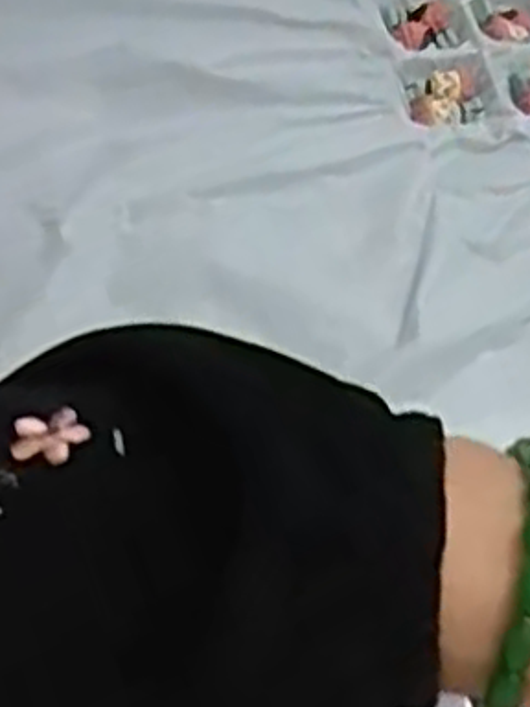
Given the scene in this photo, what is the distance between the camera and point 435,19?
0.493 metres

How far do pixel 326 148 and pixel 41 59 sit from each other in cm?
12.0

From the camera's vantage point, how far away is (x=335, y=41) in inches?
18.42

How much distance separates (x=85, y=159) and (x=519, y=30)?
8.26 inches

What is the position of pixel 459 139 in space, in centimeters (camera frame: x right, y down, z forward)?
(8.0, -8.7, 44.7)

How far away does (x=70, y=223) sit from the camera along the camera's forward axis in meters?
0.399

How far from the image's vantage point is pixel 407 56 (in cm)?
47.6

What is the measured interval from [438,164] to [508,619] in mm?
268

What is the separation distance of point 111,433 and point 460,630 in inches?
2.94

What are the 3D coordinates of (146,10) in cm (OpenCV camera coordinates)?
(-5.2, -14.9, 46.9)

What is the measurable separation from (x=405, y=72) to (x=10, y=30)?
0.553 ft

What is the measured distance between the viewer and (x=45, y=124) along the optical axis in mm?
422

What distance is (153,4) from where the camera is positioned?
47.4 cm

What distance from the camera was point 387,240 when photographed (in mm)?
409

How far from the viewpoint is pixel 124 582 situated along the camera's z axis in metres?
0.222

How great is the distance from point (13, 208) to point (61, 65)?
0.071 metres

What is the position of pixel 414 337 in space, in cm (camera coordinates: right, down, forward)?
(5.0, -0.6, 37.3)

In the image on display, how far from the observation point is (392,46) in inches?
18.75
